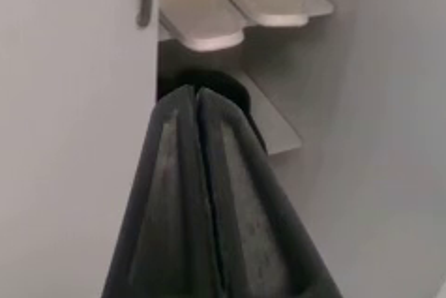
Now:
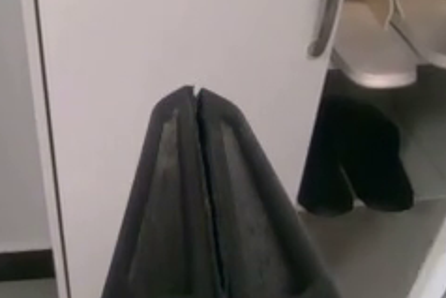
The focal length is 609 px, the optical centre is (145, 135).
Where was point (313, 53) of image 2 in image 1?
[141, 24]
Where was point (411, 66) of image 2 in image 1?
[238, 28]
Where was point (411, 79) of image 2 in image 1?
[239, 40]
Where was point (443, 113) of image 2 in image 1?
[283, 69]
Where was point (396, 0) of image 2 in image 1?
out of view
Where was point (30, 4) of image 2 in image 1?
out of view
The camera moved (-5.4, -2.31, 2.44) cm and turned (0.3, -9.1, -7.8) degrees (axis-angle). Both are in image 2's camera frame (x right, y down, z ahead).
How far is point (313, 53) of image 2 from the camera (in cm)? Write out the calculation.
Match in image 1: (141, 24)
Lens distortion: small
With the camera's turn undone = (141, 24) rotated by (-0.3, 9.1, 7.8) degrees = (253, 33)
Parallax in x = 253 - 313 = -60 px
Pixels from centre = 253 - 145 = 108 px
Depth = (focal length * move right - pixels from centre * move ahead) / parallax = (609 * (-5.4) - 108 * 2.44) / (-60) = (-3288.6 - 263.52) / (-60) = -3552.12 / (-60) = 59.2 cm
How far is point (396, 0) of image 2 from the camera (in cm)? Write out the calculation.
Match in image 1: out of view, so can't triangulate
Estimated depth ≈ 72.5 cm
